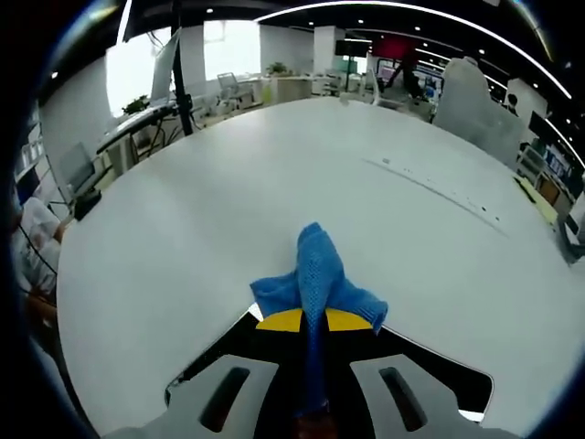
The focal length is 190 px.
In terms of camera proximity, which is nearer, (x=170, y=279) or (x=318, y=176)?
(x=170, y=279)

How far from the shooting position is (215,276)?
0.152 metres

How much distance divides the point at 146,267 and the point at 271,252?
0.467 ft

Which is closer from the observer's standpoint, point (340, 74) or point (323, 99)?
point (323, 99)

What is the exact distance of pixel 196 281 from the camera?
0.483 ft

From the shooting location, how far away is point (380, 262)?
6.51 inches

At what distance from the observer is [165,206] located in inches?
8.59

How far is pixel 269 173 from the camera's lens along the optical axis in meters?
0.266

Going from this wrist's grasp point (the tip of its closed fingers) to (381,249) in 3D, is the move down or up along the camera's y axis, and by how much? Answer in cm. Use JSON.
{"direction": "up", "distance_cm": 3.1}

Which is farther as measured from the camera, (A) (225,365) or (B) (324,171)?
(B) (324,171)

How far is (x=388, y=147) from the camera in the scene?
1.154 ft

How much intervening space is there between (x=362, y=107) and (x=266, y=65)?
5.182m

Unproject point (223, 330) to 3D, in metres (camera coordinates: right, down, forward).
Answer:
(-0.061, 0.079, 0.119)

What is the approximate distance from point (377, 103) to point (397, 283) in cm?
204.8

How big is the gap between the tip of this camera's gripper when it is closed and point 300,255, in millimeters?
37

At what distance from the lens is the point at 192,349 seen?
10.5 centimetres

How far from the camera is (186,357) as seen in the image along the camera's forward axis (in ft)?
0.326

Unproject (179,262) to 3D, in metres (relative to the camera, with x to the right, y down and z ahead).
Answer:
(-0.124, 0.038, 0.159)

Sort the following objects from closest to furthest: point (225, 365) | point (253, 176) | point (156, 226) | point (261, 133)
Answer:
point (225, 365)
point (156, 226)
point (253, 176)
point (261, 133)

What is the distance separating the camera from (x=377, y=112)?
61.4 centimetres

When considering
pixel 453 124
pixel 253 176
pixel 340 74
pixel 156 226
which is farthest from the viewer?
pixel 340 74

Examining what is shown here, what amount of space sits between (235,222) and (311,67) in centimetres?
668.8

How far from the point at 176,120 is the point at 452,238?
1095 millimetres

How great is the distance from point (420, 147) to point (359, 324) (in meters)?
0.455

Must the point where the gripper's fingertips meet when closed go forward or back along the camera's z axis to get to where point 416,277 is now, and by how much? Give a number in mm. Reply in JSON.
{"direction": "forward", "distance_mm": 24}

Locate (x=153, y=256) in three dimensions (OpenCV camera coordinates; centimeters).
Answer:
(-16.6, 3.5, 16.1)

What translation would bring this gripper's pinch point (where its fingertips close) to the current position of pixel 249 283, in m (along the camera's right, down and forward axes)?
(-0.057, -0.006, 0.021)
